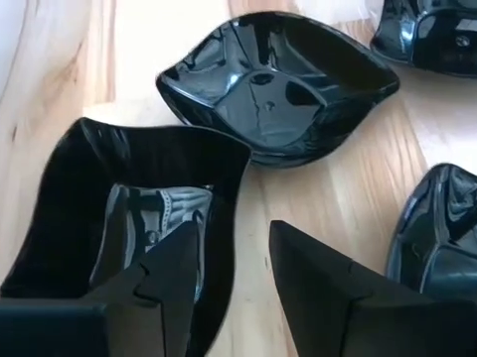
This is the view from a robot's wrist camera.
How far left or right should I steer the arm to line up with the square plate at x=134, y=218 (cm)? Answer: 4.6 centimetres to the left
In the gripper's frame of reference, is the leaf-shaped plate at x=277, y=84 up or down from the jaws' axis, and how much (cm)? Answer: 4.6 centimetres up
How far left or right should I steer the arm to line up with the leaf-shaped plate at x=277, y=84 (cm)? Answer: 2.8 centimetres to the right
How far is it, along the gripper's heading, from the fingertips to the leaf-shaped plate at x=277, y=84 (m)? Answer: 0.081 metres
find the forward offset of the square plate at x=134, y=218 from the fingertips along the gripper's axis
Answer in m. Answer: 0.050 metres
